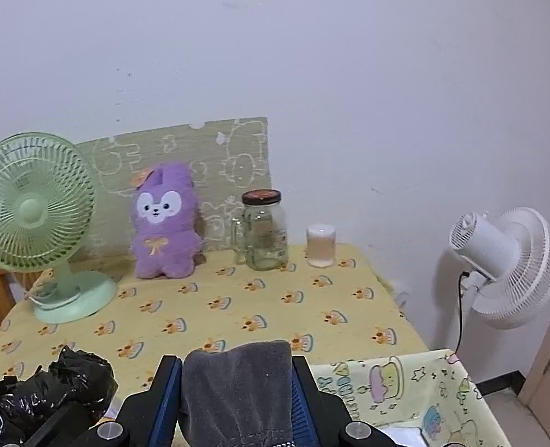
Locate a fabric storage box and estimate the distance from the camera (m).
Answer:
[477, 414], 0.193 m

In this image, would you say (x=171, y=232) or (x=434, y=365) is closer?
(x=434, y=365)

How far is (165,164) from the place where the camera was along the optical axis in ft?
2.217

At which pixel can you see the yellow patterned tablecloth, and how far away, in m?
(235, 310), 0.513 m

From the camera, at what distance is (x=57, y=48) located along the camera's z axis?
1.826 feet

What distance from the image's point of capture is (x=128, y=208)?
2.266 ft

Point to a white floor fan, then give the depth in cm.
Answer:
(510,265), 61.9 cm

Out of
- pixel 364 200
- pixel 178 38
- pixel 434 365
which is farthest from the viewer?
pixel 364 200

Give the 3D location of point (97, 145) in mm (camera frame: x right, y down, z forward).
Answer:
(-366, -178, 640)

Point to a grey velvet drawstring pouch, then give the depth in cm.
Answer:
[237,407], 9.4 cm

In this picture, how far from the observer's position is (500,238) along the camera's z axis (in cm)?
62.4

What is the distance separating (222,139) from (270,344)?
61.8cm

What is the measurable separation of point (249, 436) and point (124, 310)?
50.4 cm

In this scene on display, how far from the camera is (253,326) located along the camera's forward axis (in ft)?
1.537

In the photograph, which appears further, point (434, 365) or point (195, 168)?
point (195, 168)

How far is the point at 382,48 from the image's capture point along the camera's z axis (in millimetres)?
657

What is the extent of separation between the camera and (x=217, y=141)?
0.680 meters

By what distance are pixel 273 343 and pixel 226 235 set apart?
0.640 metres

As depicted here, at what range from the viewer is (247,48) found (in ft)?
2.061

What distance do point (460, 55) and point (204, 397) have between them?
0.896m

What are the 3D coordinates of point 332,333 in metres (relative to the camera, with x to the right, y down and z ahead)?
(0.082, 0.148, 0.447)
